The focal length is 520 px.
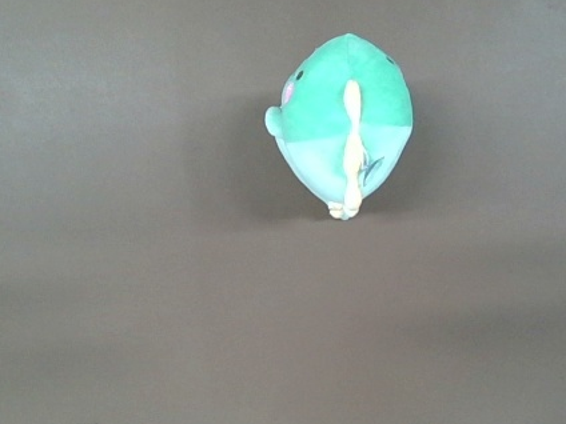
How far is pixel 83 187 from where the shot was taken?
22.73 inches

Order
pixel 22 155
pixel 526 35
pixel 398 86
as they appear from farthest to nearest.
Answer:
pixel 22 155
pixel 526 35
pixel 398 86

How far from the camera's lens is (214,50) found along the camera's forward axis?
1.817 feet

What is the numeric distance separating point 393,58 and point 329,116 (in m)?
0.205

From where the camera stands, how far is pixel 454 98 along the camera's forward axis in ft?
1.798

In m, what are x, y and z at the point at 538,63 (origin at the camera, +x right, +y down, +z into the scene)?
(0.264, -0.153, 0.540)

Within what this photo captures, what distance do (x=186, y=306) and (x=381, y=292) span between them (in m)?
0.222

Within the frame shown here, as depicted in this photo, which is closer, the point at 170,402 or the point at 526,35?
the point at 526,35

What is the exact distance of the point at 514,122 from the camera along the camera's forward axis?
54.8cm

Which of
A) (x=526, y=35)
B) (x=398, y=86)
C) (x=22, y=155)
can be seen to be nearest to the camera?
(x=398, y=86)

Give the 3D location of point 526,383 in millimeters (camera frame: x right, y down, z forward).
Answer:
(284, 199, 579)

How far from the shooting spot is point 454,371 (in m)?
0.582

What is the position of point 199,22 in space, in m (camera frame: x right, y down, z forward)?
(-0.086, -0.196, 0.551)

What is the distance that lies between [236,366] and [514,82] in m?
0.435

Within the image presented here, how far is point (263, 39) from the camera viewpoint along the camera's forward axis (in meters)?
0.550

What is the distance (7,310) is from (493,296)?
0.560 meters

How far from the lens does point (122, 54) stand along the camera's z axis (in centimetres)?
55.9

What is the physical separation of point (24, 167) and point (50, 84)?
9.5cm

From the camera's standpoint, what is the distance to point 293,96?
40.3 cm

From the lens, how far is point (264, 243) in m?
0.575

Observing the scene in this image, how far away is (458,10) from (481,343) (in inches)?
14.22

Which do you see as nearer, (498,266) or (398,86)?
(398,86)
